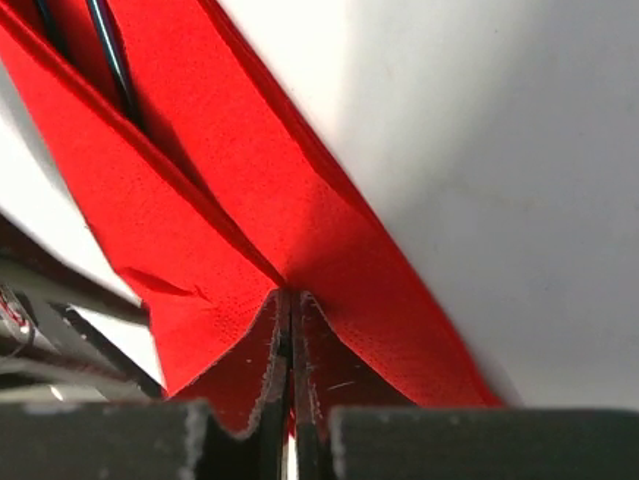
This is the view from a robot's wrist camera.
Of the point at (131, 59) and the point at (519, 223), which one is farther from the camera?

the point at (131, 59)

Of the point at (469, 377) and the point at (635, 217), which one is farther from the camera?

the point at (469, 377)

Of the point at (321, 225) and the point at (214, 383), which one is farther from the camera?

the point at (321, 225)

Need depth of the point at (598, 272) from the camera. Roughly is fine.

3 inches

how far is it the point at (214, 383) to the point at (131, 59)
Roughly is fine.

3 inches

